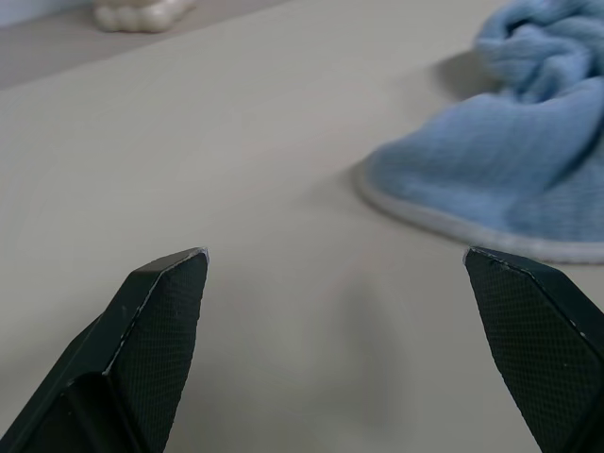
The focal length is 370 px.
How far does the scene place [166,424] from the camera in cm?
7.2

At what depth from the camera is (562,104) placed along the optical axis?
16.6 centimetres

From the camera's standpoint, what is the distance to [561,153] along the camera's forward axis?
0.166m

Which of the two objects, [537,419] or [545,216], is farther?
[545,216]

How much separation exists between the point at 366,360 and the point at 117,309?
0.084 m

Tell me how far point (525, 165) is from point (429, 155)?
4.3cm

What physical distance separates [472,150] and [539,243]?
5.0 cm

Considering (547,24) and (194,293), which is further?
(547,24)

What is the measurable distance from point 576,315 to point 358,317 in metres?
0.083

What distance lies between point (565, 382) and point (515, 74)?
19.5 cm

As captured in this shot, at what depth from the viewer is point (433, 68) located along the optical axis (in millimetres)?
272

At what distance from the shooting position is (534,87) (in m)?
0.200

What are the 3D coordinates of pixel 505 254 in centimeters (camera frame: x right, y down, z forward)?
(4.9, 0.6, 8.8)

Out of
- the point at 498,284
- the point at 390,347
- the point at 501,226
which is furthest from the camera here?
the point at 501,226

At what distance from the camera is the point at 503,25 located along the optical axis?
224 millimetres

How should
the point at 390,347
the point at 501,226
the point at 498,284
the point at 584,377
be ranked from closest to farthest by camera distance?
the point at 584,377, the point at 498,284, the point at 390,347, the point at 501,226

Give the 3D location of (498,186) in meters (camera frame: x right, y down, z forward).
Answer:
(0.093, -0.020, 0.175)

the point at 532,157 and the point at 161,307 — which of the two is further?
the point at 532,157

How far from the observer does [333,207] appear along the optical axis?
0.190 m

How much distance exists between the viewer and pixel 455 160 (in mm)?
171

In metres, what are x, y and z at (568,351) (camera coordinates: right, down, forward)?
(0.046, 0.021, 0.063)

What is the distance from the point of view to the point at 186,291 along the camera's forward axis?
86 millimetres

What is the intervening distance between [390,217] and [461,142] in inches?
1.84
